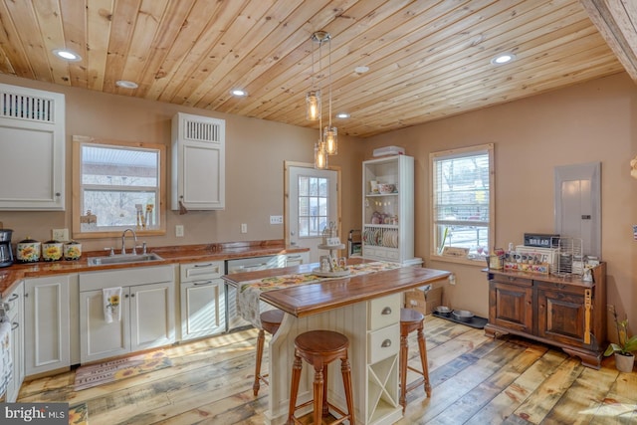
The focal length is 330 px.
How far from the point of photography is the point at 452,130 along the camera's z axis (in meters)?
4.19

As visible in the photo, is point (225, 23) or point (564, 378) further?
point (564, 378)

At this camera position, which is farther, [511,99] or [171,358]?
[511,99]

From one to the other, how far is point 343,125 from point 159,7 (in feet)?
9.78

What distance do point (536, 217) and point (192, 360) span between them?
3653 mm

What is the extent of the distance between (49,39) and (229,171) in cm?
205

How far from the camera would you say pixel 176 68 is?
275 cm

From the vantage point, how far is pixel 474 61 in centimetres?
260

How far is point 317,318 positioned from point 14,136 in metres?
2.82

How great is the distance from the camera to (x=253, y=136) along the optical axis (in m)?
4.23

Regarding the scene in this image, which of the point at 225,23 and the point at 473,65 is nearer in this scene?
the point at 225,23

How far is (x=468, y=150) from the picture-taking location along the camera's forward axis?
13.1 ft

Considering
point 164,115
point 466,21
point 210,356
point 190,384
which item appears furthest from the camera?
point 164,115

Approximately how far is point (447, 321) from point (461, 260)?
2.51ft

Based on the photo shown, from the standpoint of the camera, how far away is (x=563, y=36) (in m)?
2.22

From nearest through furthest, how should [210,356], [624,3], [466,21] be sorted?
[624,3], [466,21], [210,356]

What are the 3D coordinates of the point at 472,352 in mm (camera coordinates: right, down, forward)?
(1425, 1300, 3074)

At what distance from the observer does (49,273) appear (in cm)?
258

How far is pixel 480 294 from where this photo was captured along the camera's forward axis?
3941 mm

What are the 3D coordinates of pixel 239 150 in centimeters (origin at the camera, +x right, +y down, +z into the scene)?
(-98, -77, 412)

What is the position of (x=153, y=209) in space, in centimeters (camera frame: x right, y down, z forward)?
(-179, -3, 360)

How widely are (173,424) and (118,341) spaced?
118cm

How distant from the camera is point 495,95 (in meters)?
3.40
